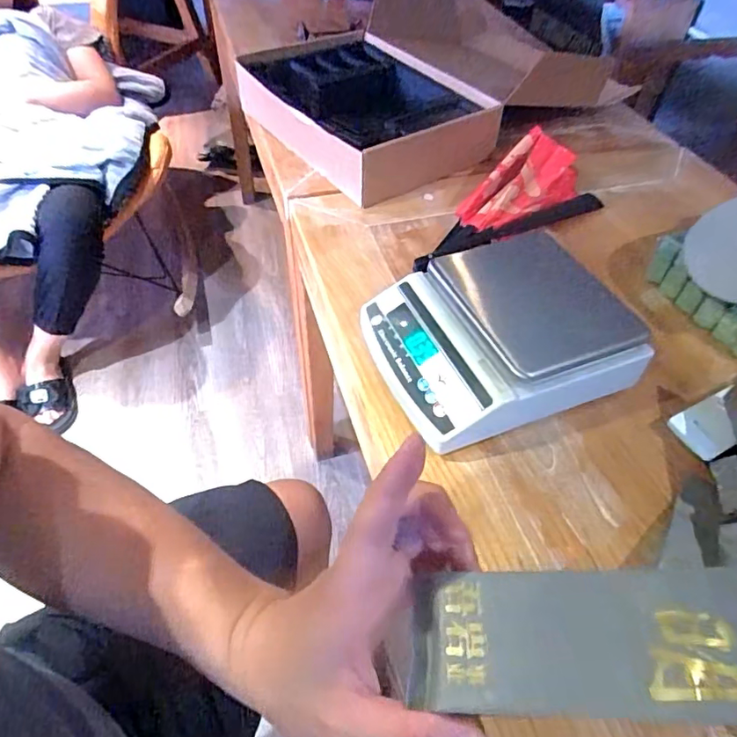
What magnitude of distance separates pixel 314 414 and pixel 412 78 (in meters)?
0.802

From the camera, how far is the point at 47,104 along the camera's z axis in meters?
1.335

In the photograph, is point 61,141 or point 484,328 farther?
point 61,141

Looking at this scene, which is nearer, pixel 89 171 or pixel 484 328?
pixel 484 328

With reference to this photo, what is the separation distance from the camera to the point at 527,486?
0.480 m

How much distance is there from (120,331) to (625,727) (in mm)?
1531

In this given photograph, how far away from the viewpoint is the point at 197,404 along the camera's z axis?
1.420 m

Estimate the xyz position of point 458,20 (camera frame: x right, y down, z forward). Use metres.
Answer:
(0.188, -0.727, 1.106)

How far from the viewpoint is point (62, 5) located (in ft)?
5.108

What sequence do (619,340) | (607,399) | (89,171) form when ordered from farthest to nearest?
(89,171), (607,399), (619,340)

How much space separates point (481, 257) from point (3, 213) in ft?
3.451

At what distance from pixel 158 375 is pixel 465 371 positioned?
1.180 m

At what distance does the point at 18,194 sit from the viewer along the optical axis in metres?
1.123

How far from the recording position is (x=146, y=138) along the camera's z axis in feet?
4.279

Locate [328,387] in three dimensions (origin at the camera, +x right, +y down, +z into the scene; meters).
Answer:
(-0.106, 0.050, 1.407)

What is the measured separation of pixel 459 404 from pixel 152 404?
3.736 ft

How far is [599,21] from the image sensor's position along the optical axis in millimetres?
1855

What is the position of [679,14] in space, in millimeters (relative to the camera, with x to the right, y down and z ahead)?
(1009, -1149, 1718)

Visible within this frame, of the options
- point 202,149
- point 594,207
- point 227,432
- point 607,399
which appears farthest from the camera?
point 202,149

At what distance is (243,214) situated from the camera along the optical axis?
6.417 feet

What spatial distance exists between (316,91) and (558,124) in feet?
1.392

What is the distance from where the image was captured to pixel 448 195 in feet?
2.543

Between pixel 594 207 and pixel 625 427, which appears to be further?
pixel 594 207
